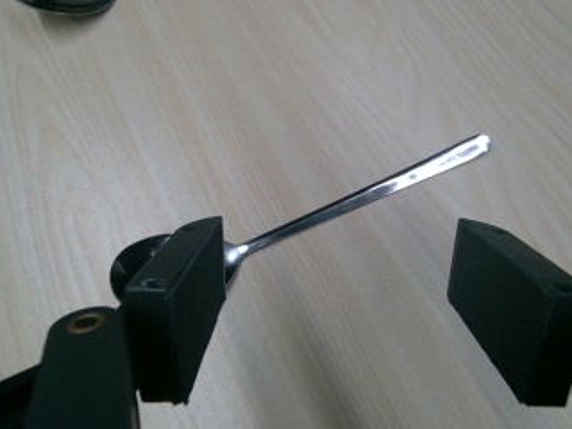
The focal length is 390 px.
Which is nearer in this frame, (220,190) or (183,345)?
(183,345)

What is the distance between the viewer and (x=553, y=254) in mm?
172

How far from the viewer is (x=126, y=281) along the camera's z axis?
5.63 inches

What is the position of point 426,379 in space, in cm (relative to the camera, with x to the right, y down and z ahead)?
(5.7, 6.7, 15.5)

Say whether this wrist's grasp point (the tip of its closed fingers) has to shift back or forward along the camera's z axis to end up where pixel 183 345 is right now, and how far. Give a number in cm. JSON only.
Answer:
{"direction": "back", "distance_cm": 3.6}

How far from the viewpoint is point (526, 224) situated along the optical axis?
178mm

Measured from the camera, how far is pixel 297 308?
0.165 meters

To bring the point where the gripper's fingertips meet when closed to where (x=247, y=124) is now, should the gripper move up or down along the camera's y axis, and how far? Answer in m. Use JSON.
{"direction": "up", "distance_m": 0.052}

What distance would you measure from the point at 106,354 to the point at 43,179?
0.158 meters

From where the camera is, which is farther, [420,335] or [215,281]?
[420,335]

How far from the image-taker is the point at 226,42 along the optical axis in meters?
0.216

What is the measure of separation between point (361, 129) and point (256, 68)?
66 millimetres

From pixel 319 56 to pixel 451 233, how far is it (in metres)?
0.117

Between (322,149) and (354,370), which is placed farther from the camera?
(322,149)

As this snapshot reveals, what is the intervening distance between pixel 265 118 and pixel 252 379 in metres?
0.122

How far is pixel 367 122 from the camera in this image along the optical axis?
19.7 centimetres

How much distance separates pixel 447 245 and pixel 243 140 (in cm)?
10.9

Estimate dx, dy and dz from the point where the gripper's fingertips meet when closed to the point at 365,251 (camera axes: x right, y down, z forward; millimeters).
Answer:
(23, 10, 62)

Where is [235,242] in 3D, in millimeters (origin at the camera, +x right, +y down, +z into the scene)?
(-23, 12, 176)

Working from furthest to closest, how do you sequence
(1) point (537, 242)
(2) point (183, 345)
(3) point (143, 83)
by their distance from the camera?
(3) point (143, 83), (1) point (537, 242), (2) point (183, 345)

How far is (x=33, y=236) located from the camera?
17.7cm

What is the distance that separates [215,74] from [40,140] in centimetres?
9.3

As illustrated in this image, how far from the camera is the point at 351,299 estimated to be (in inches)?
6.55

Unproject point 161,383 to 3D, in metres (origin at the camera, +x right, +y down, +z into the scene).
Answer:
(-0.023, 0.032, 0.074)

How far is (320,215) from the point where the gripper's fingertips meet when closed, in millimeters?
68

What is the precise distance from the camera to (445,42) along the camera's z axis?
0.215 m

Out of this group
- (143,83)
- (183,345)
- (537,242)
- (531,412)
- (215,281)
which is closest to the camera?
(183,345)
